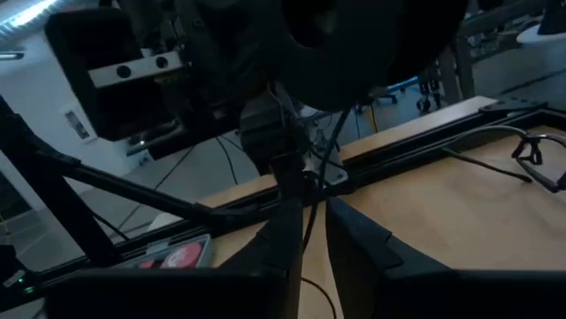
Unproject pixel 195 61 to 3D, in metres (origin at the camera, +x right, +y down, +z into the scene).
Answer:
(-0.051, -0.057, 0.164)

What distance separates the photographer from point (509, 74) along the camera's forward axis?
2.63 meters

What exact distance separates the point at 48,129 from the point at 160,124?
17.439ft

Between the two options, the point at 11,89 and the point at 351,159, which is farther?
the point at 11,89

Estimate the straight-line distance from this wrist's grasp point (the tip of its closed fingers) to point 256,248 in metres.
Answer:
0.05

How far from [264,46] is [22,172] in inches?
18.95

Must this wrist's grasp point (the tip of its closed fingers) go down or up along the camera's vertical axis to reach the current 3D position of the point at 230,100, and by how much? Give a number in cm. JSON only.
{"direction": "up", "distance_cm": 5.3}

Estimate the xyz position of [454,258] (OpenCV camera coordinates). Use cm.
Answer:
(16.1, 9.2, 26.9)

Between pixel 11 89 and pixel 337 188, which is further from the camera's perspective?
pixel 11 89

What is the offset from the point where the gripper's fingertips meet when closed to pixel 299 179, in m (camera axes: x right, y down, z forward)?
(0.012, 0.009, 0.323)

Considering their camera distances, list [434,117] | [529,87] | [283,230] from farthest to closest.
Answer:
[529,87] → [434,117] → [283,230]

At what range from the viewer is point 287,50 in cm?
13.7

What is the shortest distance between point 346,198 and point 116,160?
510.9cm

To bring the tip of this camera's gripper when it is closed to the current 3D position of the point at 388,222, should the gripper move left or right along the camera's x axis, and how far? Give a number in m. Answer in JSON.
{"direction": "right", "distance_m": 0.116}

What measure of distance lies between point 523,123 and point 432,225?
0.23m

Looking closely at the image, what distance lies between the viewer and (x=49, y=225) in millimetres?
3842

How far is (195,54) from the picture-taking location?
162 millimetres

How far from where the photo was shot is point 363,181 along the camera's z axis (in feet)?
1.44

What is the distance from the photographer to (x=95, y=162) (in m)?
4.53

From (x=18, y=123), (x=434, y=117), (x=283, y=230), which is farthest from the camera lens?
(x=434, y=117)

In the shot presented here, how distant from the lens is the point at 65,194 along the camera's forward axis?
45.2 cm

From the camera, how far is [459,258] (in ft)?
0.88

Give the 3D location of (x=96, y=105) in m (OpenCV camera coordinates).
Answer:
(-0.089, -0.026, 0.135)

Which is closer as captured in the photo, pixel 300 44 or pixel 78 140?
pixel 300 44

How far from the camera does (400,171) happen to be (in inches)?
17.05

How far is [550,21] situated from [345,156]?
4.563 feet

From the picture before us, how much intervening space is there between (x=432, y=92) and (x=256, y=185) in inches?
100.86
